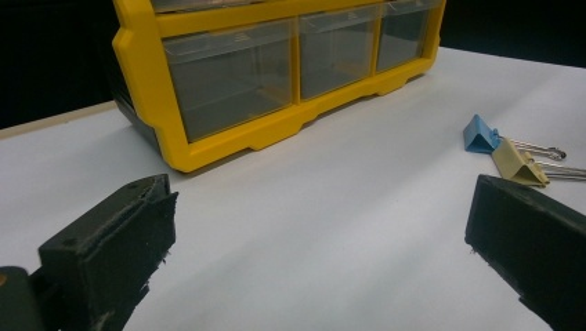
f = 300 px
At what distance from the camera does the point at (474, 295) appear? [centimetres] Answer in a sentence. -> The distance between the lens and the point at (474, 295) is 16.0cm.
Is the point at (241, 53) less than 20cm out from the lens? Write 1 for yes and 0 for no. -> 0
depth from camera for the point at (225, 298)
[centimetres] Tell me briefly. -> The point at (225, 298) sits 16.4cm from the camera.
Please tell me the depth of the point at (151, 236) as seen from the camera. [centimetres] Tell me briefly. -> The point at (151, 236) sits 7.6cm from the camera.
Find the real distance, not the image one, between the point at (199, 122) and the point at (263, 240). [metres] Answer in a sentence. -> The 3D distance between the point at (199, 122) and the point at (263, 240) comes to 0.111m.
